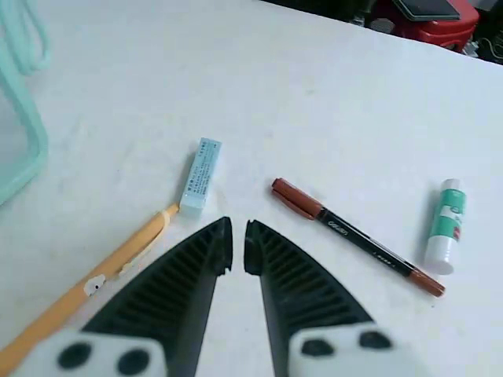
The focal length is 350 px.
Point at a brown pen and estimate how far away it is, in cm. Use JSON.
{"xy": [354, 236], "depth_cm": 26.1}
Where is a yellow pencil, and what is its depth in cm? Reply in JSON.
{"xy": [95, 283], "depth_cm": 21.4}
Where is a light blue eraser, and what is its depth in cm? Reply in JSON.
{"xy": [198, 177], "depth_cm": 26.1}
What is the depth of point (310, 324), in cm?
8.5
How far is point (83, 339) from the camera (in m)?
0.076
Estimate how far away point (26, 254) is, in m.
0.222
